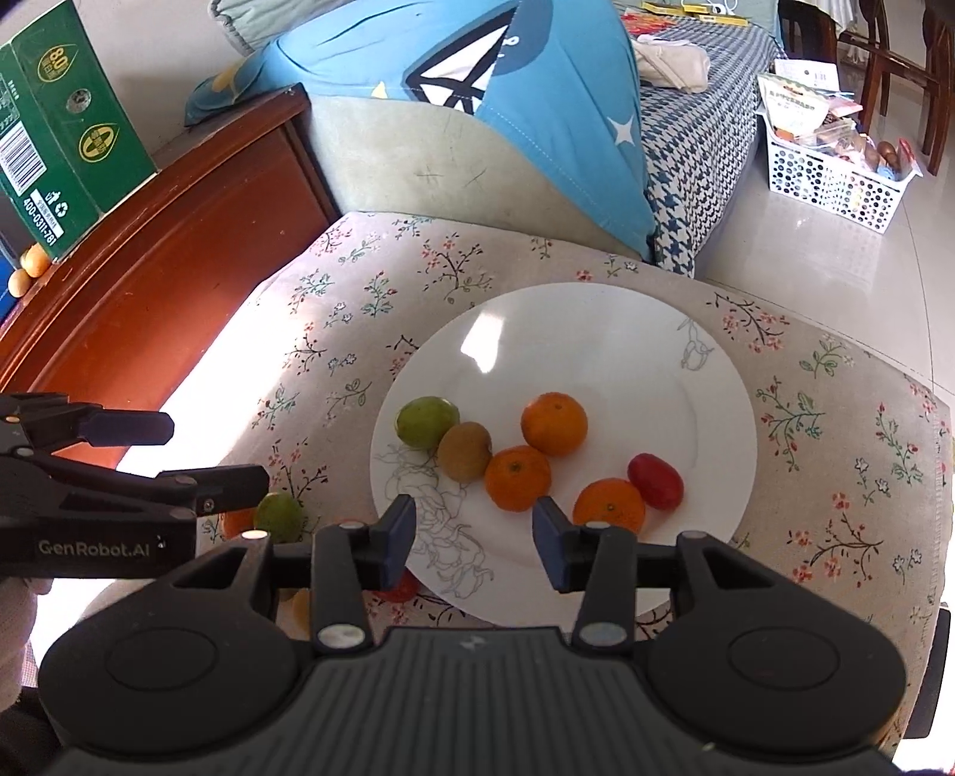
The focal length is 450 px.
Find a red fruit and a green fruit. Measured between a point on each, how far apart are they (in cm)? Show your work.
Red fruit: pixel (651, 475), depth: about 18.6 cm
Green fruit: pixel (425, 418), depth: about 22.5 cm
Difference in the image plane: about 10.7 cm
Depth difference = 22.5 - 18.6 = 3.9 cm
Distance = sqrt(difference in the image plane^2 + depth difference^2) = sqrt(10.7^2 + 3.9^2) = 11.4 cm
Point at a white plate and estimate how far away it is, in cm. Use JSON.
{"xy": [655, 386], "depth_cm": 22.8}
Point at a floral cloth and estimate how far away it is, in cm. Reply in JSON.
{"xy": [823, 532], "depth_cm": 16.3}
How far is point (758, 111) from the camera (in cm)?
68.7
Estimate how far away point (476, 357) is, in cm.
26.9
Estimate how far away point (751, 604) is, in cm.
5.7
